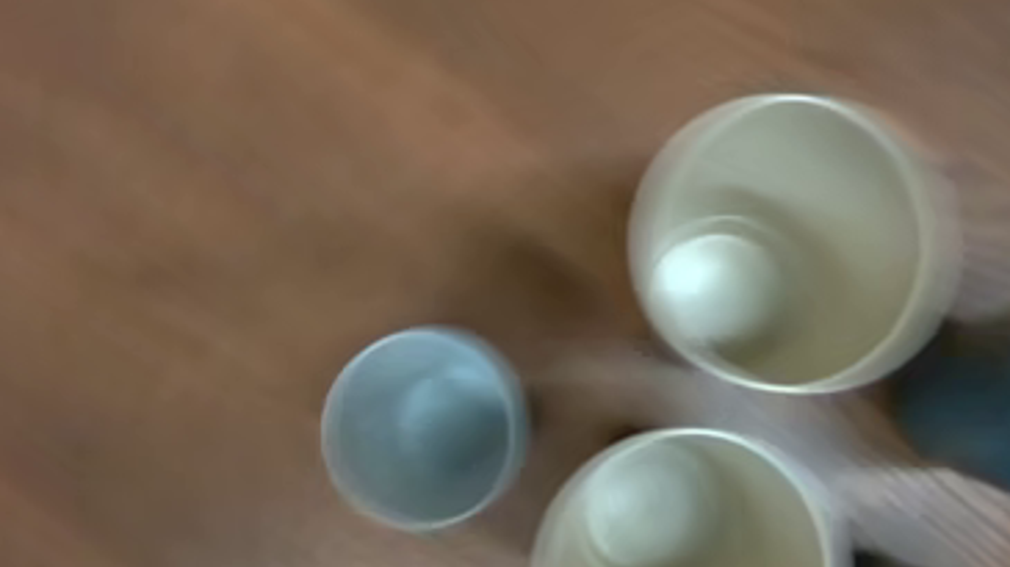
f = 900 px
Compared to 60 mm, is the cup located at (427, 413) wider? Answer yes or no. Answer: Yes
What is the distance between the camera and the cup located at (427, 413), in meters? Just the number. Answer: 0.436
